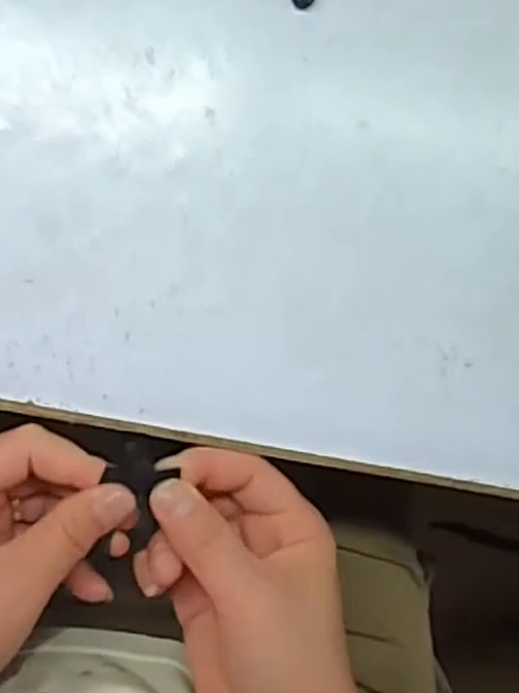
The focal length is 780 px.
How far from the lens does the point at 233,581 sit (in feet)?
1.001

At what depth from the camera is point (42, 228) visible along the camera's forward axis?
12.18 inches

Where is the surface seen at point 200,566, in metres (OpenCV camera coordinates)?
(-0.024, 0.084, 0.307)

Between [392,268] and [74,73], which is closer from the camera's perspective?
[74,73]

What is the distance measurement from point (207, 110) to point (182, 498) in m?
0.160

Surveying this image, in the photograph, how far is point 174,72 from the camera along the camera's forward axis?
0.319 metres

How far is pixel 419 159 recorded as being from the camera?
345 millimetres

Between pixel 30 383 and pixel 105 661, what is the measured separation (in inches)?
5.16

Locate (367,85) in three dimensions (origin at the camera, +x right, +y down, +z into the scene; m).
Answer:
(0.046, -0.114, 0.340)

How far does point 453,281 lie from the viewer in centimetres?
35.0

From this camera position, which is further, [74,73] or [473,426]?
[473,426]

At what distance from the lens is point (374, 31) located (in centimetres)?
34.0

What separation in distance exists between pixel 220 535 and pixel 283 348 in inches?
3.19

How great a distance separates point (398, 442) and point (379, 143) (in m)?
0.129

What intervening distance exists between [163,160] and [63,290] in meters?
0.069

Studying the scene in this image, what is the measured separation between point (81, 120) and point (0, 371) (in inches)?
4.24

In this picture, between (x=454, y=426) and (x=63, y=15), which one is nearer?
(x=63, y=15)

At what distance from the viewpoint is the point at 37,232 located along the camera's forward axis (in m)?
0.309

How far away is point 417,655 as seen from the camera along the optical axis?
49.2 centimetres

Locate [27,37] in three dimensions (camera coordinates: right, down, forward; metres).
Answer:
(-0.096, -0.128, 0.305)

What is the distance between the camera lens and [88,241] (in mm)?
314
